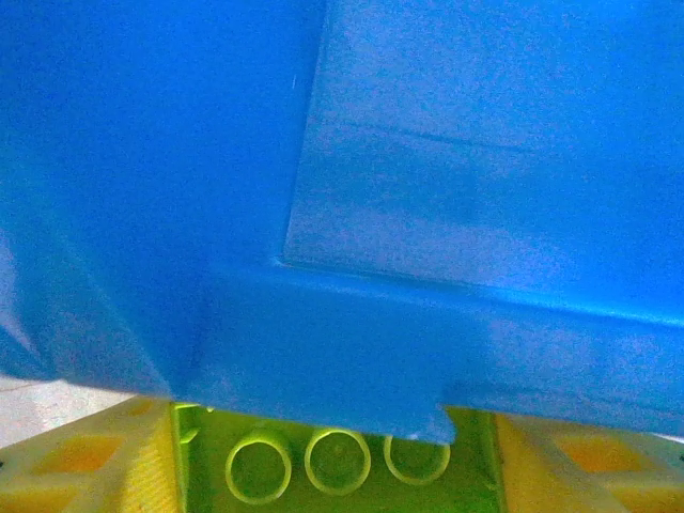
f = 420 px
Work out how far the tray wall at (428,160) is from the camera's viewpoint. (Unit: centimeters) approx. 10.0 cm
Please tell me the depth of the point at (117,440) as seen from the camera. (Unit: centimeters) approx. 6.9 cm
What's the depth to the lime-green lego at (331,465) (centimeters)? approx. 8.5 cm
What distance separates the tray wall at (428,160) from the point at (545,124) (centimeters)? approx. 3.0 cm
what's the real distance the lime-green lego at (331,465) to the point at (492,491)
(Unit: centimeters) approx. 3.2 cm
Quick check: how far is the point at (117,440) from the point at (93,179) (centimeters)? approx. 6.4 cm
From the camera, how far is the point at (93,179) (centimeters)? approx. 10.2 cm
